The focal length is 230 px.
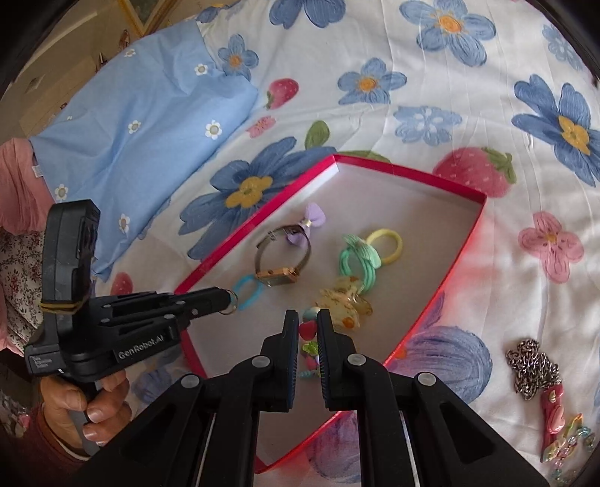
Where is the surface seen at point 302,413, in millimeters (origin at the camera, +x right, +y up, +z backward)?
(-2, -111, -136)

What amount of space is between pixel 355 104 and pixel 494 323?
1.329 ft

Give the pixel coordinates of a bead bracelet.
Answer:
(308,346)

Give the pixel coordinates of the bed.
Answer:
[468,49]

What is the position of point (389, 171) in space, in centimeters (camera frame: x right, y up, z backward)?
(10.0, 10.1, -24.6)

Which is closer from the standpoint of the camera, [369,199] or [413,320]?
[413,320]

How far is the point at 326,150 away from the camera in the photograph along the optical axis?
34.2 cm

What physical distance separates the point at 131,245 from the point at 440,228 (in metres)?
0.58

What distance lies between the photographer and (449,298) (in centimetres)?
14.9

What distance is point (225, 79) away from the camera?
1.656ft

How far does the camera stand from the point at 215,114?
0.48 meters

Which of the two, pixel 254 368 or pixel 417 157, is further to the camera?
pixel 417 157

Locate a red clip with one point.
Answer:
[554,423]

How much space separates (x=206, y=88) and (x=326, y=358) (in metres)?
0.74

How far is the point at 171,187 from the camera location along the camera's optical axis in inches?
18.61

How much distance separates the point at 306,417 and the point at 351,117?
0.43 m

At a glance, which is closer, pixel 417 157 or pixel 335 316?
pixel 335 316

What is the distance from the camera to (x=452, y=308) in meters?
0.14

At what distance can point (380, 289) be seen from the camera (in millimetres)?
180

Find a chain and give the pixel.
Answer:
[532,368]

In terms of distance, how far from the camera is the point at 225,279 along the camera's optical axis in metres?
0.26
